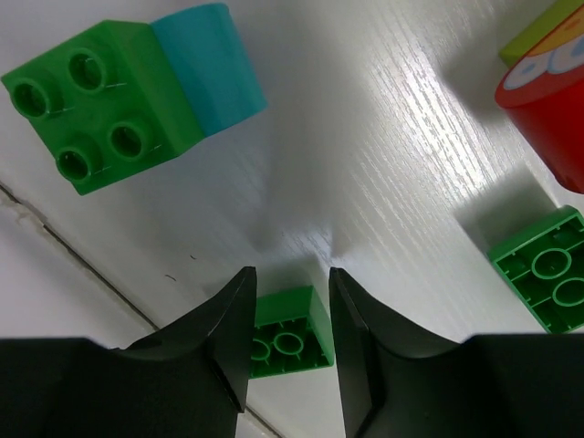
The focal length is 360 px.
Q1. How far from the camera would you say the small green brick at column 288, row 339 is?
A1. 6.2 inches

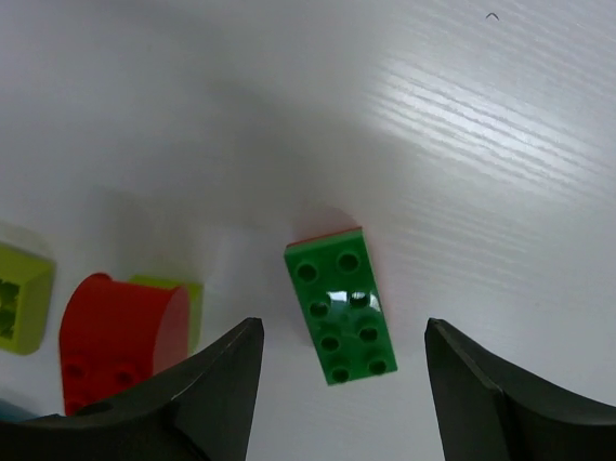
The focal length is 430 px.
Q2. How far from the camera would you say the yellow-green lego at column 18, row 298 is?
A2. 6.8 inches

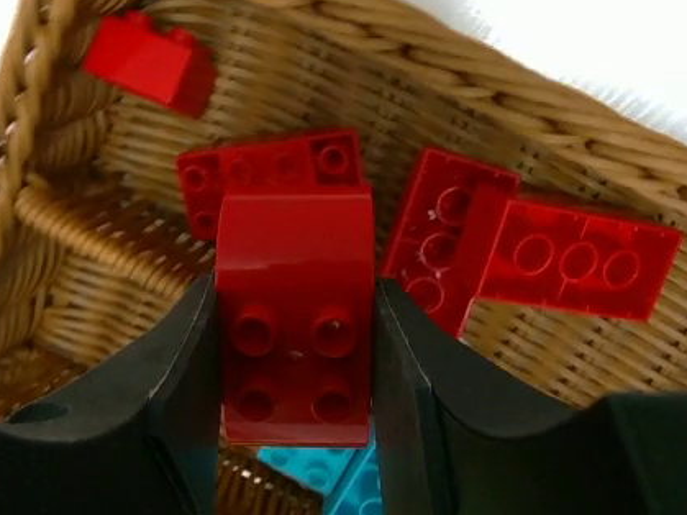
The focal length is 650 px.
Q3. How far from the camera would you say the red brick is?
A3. 5.2 inches

